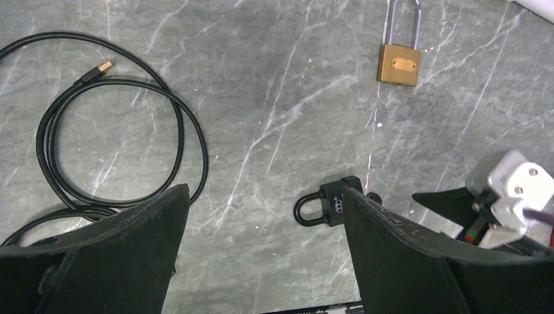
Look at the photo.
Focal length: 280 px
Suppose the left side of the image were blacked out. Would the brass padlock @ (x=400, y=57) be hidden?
no
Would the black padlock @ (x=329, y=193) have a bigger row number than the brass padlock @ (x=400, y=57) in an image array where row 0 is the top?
yes
